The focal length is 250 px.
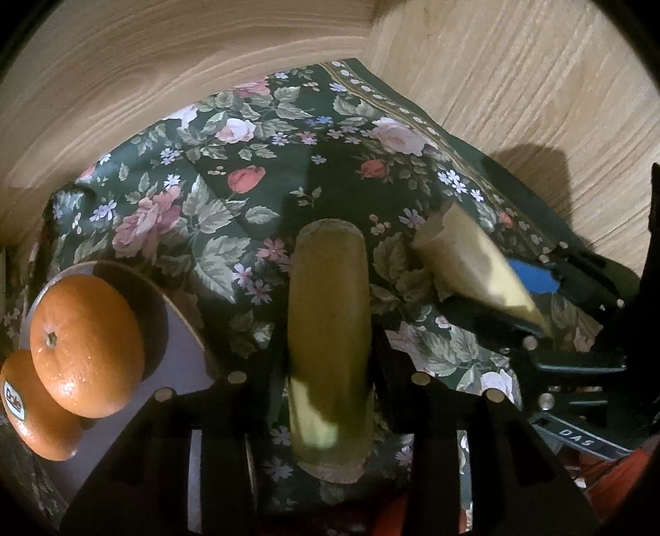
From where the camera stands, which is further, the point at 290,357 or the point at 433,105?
the point at 433,105

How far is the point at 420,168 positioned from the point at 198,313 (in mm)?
185

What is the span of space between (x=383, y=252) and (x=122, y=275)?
151 mm

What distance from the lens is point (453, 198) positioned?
177mm

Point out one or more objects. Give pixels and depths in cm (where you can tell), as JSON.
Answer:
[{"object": "oranges", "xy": [87, 346]}, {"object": "plate", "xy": [182, 330], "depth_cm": 10.0}, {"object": "floral cloth", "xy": [231, 198], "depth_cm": 14.6}]

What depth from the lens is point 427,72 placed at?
0.663 ft

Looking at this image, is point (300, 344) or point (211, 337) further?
point (211, 337)

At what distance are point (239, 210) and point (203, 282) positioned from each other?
0.159 ft

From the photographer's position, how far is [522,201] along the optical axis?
194 millimetres

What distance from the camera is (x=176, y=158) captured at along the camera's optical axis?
0.535 feet

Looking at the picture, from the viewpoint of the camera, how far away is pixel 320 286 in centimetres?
10.2

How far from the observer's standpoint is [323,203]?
0.16 m

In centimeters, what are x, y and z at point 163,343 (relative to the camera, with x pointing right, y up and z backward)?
(-8.3, -3.8, -10.2)

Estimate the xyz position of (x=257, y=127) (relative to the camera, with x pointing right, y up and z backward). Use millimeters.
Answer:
(-64, 121, -191)

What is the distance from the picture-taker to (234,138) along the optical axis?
0.18m

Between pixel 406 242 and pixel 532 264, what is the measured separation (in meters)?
0.08

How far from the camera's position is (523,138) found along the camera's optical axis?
0.17 m

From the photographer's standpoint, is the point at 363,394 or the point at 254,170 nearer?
the point at 363,394
